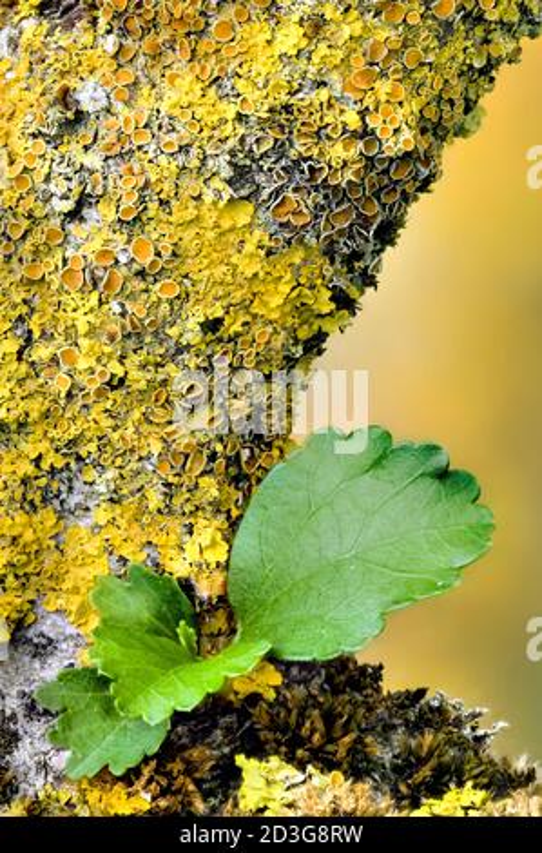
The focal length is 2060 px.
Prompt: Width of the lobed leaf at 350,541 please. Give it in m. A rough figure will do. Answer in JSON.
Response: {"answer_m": 0.02}

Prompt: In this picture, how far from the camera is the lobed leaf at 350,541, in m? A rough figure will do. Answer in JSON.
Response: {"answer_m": 0.22}

